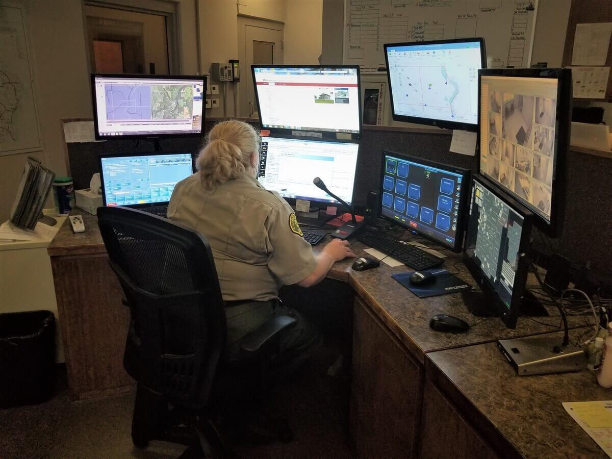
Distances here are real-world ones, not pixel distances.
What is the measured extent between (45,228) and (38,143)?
1668mm

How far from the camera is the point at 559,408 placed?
2.96ft

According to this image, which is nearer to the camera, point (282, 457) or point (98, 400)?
point (282, 457)

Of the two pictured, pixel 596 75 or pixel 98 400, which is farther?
pixel 596 75

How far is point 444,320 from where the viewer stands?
119 cm

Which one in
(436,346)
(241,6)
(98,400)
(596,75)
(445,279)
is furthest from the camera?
(241,6)

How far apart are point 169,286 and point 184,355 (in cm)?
22

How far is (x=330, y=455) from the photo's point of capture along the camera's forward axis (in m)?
1.73

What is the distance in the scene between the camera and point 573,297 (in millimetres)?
1360

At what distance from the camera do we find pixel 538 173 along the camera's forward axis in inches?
44.8

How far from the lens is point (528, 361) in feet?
3.31

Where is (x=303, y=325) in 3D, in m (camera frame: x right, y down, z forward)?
(-0.01, 0.33, 1.64)

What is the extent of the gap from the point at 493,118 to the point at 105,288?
1571 mm

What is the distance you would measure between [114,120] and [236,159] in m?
0.90

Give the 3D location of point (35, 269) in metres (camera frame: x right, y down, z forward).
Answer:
(-1.15, 0.17, 2.01)

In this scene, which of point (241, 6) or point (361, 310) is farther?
point (241, 6)

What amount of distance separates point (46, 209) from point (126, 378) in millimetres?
943

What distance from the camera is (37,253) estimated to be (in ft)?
6.53

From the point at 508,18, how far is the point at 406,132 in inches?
70.5

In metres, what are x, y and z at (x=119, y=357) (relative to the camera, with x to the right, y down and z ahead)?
(-0.80, 0.55, 2.02)

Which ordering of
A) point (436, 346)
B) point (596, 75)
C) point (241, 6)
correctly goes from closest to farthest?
point (436, 346) < point (596, 75) < point (241, 6)

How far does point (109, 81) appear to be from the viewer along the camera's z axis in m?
2.00

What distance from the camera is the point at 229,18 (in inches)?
178
